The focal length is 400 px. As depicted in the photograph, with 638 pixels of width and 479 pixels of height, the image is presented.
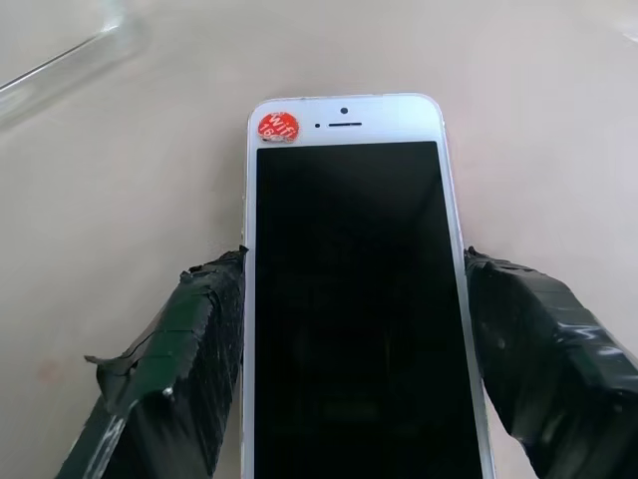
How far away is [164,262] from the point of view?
11.0 centimetres

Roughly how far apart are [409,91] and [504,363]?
9.5 centimetres

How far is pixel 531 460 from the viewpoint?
2.68 inches

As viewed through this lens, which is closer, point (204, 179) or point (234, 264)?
point (234, 264)

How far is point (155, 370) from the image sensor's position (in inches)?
2.24

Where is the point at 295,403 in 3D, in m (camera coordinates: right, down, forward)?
(-0.004, 0.036, 0.087)

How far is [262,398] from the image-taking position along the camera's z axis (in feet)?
0.286

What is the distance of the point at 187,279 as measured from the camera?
80mm

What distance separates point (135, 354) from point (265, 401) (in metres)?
0.036

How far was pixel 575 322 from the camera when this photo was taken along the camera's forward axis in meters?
0.062

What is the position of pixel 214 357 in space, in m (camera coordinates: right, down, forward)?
(-0.017, 0.021, 0.069)

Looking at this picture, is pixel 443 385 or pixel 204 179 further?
pixel 204 179

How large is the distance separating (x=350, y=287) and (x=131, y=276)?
0.196 feet

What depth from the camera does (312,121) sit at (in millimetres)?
113

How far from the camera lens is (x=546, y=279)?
0.072 metres

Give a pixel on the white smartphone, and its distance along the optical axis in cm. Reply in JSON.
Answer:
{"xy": [348, 300], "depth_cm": 9.5}

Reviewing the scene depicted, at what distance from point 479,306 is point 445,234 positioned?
0.021m
